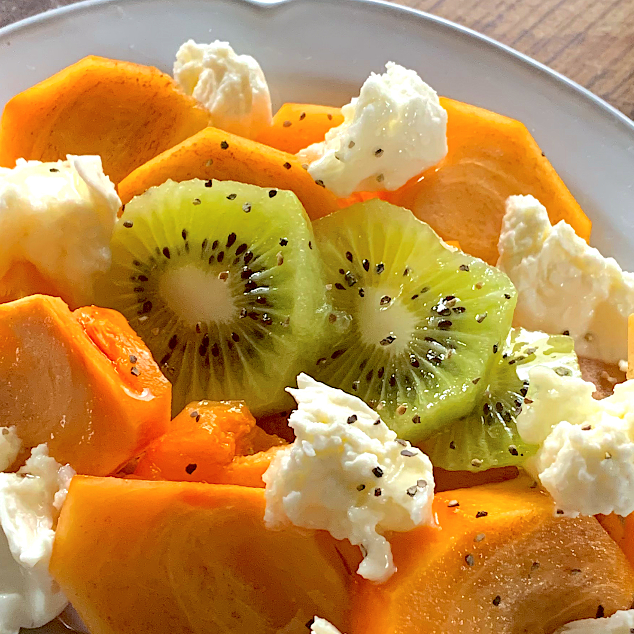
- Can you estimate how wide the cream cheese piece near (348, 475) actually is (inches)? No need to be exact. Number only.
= 1
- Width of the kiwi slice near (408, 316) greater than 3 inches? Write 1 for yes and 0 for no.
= 0
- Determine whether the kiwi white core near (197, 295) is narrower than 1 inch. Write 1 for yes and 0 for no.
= 1
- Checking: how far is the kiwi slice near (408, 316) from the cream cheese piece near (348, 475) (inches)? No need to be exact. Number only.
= 2
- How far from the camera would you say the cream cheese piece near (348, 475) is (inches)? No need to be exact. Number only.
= 9
